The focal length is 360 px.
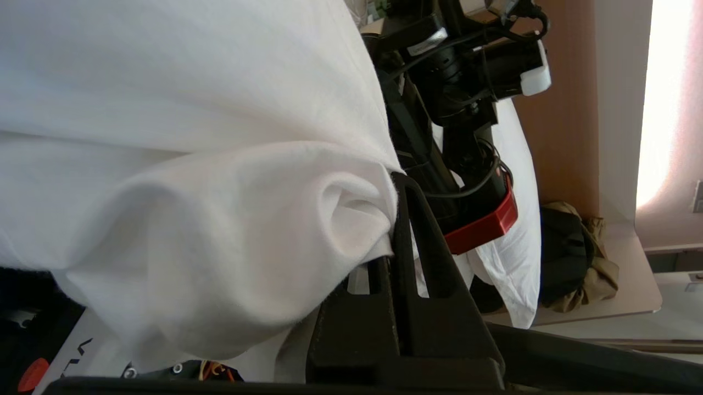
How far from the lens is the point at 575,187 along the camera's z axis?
5.476 ft

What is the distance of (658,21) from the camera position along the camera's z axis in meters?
1.150

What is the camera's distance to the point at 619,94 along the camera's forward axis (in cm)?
133.6

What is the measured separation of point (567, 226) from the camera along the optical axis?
4.954 ft

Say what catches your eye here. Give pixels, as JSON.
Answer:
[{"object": "duvet", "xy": [182, 165]}]

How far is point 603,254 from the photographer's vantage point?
61.62 inches

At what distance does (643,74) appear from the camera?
1276 millimetres

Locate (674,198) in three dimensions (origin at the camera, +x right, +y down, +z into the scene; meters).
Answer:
(1.454, -0.020, 1.615)

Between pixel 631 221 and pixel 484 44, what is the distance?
1.855 m

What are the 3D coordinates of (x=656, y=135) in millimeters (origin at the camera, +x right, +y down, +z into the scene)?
(1211, -271, 1424)

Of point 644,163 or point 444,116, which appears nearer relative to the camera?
point 444,116

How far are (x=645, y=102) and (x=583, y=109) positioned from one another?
0.205 metres

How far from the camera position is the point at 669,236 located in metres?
1.782

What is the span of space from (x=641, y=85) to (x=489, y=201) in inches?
49.07

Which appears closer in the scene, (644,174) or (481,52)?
(481,52)

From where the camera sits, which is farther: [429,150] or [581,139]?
[581,139]

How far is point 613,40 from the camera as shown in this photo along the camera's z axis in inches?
47.74

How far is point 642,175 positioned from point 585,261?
48.8 cm
